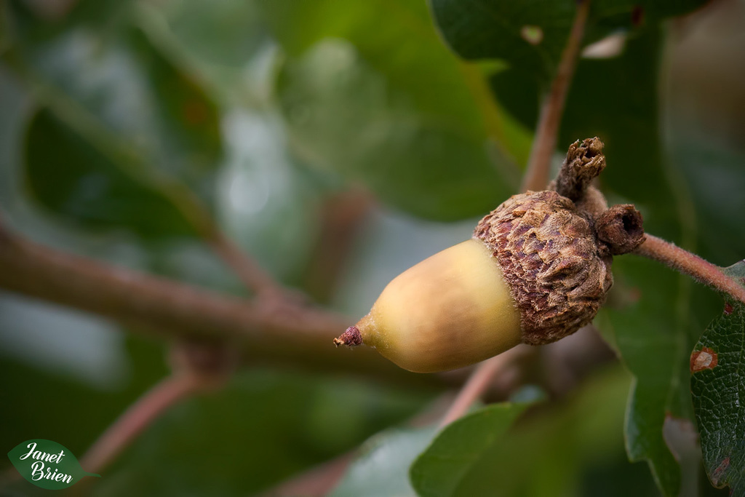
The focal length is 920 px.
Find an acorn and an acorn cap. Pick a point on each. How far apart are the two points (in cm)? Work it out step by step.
Acorn: at (506, 276), depth: about 8.5 cm
Acorn cap: at (548, 262), depth: about 8.5 cm
Difference in the image plane: about 0.4 cm
Depth difference = 8.5 - 8.5 = 0.0 cm
Total distance = sqrt(difference in the image plane^2 + depth difference^2) = sqrt(0.4^2 + 0.0^2) = 0.4 cm
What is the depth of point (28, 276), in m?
0.127
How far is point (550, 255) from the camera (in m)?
0.085
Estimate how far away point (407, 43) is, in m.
0.127
